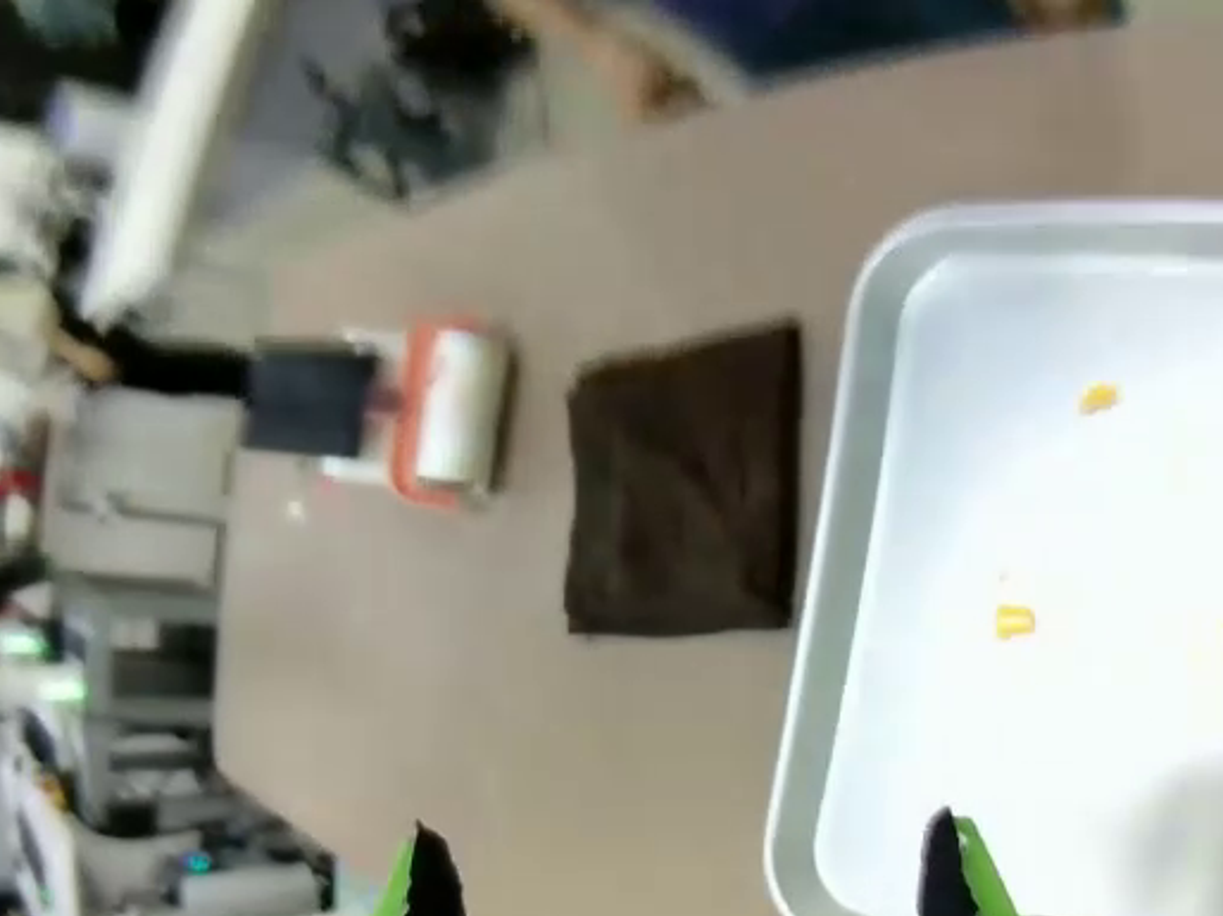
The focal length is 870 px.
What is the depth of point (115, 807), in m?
1.894
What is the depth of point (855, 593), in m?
0.410
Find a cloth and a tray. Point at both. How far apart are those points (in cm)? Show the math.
Cloth: pixel (684, 434), depth: about 48.0 cm
Tray: pixel (1174, 791), depth: about 31.1 cm
Gap in the image plane: about 26.3 cm
Depth gap = 48.0 - 31.1 = 16.9 cm
Total distance = sqrt(gap in the image plane^2 + depth gap^2) = sqrt(26.3^2 + 16.9^2) = 31.3 cm
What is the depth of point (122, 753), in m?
1.923
